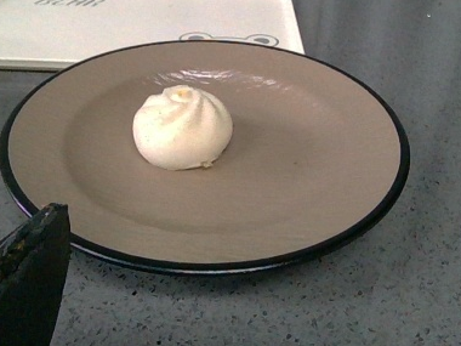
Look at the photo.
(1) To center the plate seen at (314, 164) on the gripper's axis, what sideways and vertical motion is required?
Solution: right by 4.8 cm, then down by 9.7 cm
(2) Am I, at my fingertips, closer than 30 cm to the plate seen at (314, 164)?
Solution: yes
